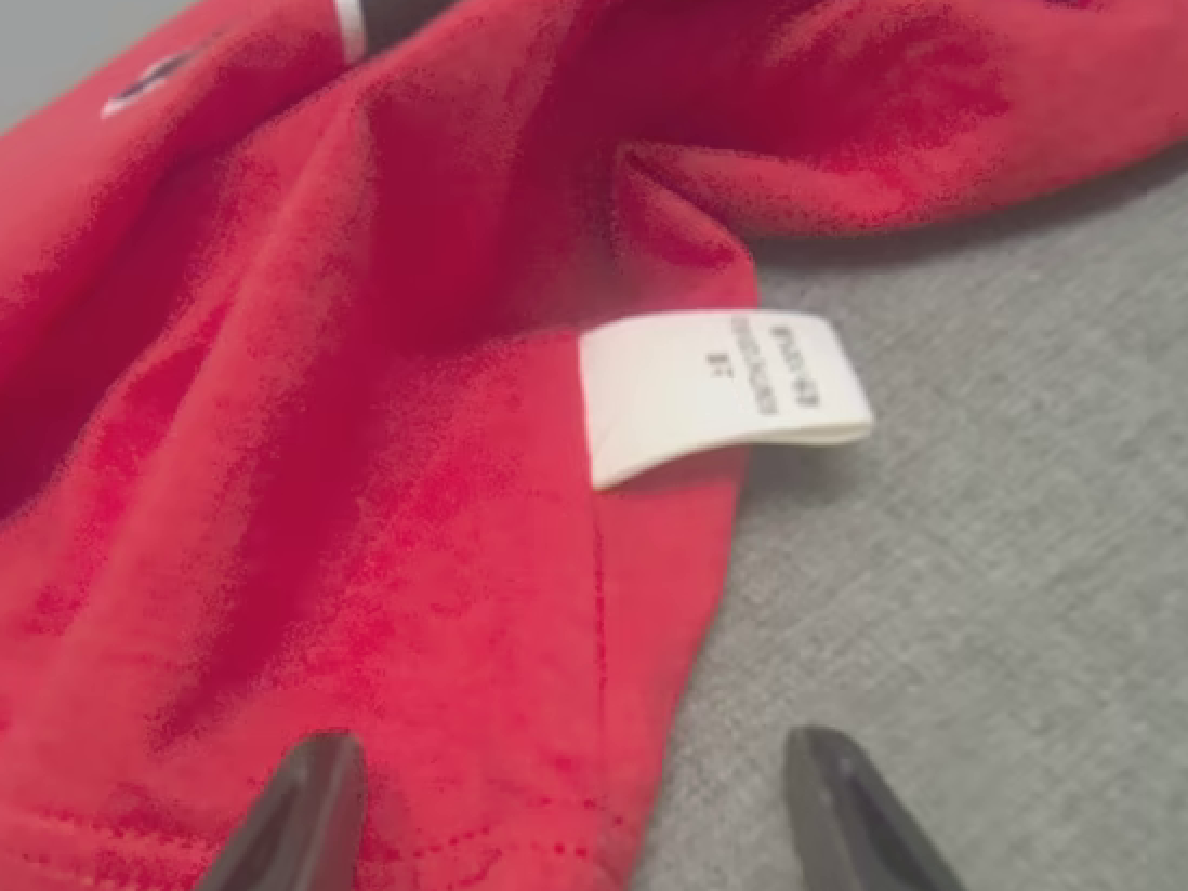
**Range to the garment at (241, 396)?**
About 4.4 inches

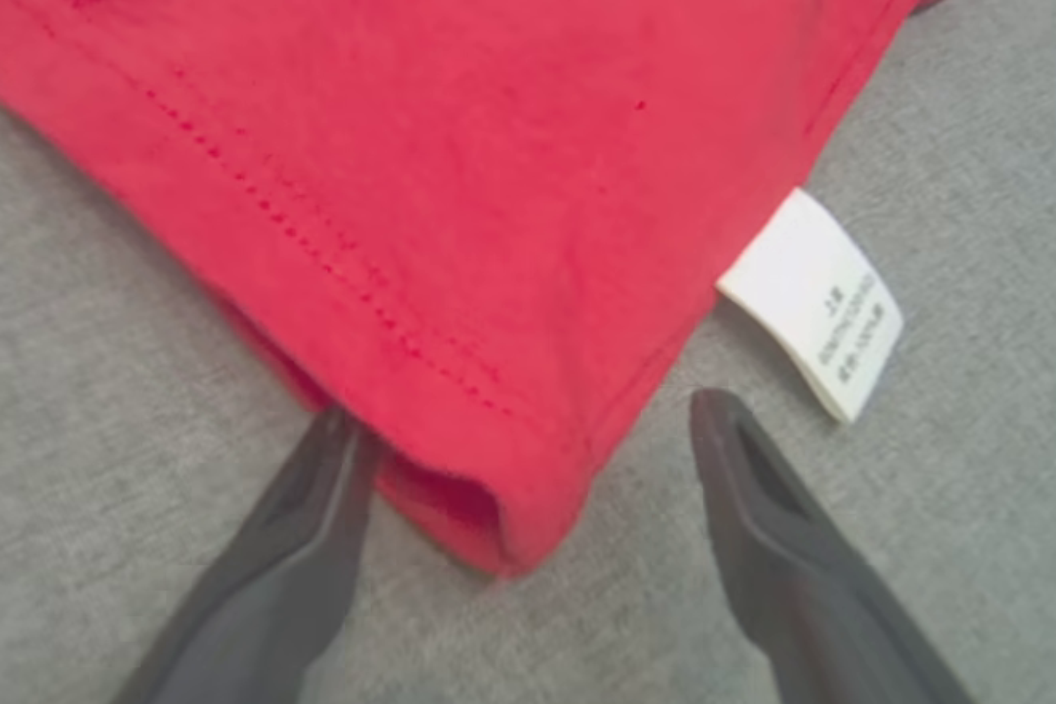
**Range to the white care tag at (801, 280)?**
About 4.7 inches

